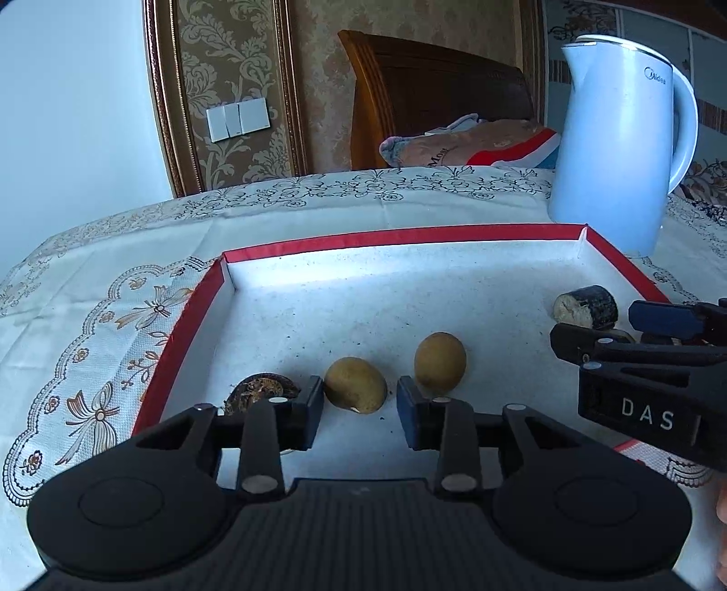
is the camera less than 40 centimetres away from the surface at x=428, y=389 Yes.
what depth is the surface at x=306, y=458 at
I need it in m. 0.147 metres.
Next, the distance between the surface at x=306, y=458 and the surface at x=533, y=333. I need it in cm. 15.6 centimetres.
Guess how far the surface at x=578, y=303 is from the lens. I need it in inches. 6.8 inches.
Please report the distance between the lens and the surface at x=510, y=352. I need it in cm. 18.9 centimetres.
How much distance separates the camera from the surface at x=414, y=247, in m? 0.254 metres.
